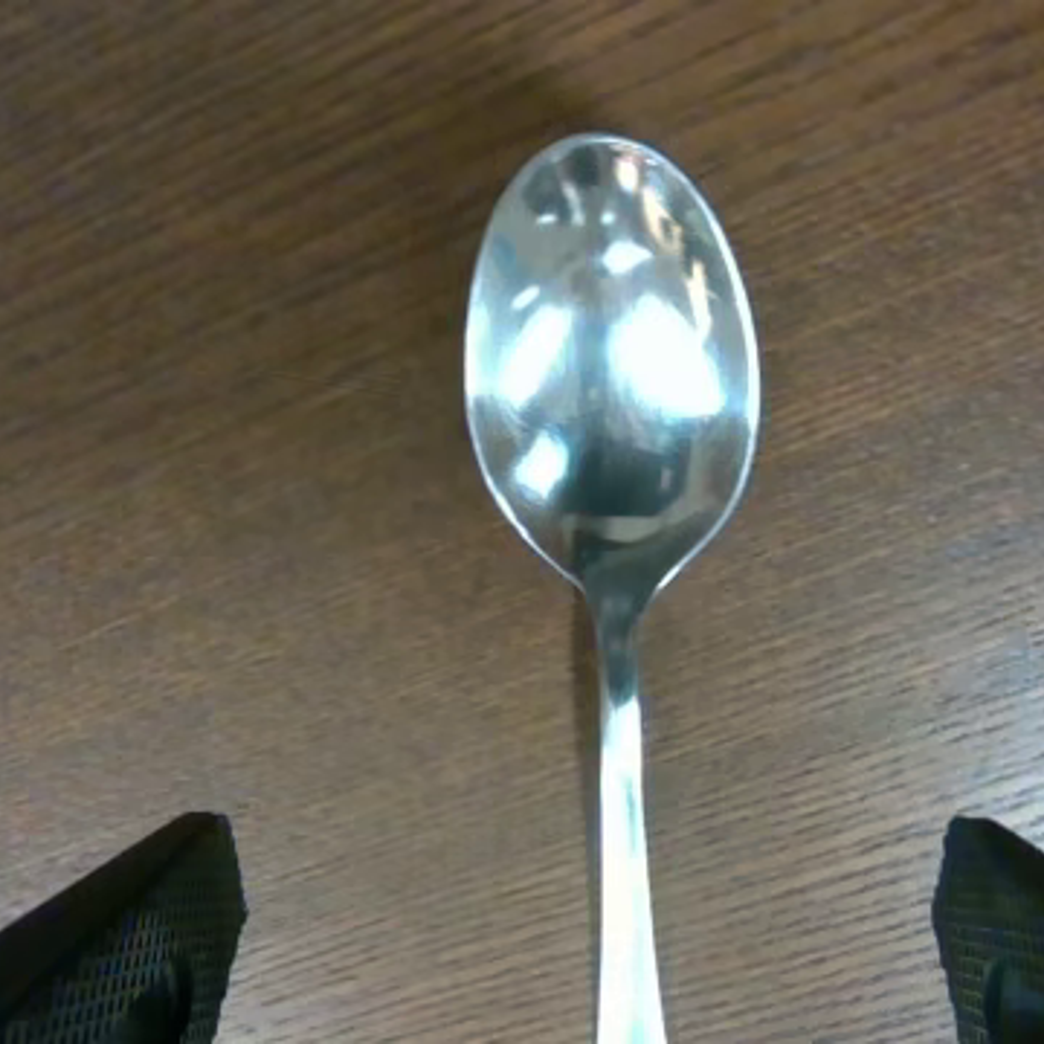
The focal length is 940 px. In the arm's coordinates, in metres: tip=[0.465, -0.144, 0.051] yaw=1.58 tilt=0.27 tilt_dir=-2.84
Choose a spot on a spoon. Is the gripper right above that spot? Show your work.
Spoon: pixel (610, 378)
Going straight down, the gripper lands at: (606, 679)
Gap right in the image ≈ 0.001 m
Gap up in the image ≈ 0.048 m
Image right, in the arm's axes = (cos(yaw), sin(yaw)) = (cos(1.58), sin(1.58)) = (-0.009, 1.000)
Image up, in the arm's axes = (-sin(yaw), cos(yaw)) = (-1.000, -0.009)
Move = gap right × image right + gap up × image up = 0.001 × (-0.009, 1.000) + 0.048 × (-1.000, -0.009) = (-0.048, 0.001) m
New position = tip + move = (0.465, -0.144) + (-0.048, 0.001) = (0.417, -0.143) m
Distance to move = √((-0.048)² + 0.001²) = 0.048 m
Lined up (within 0.02 m)? 0.048 ≥ 0.02, so no
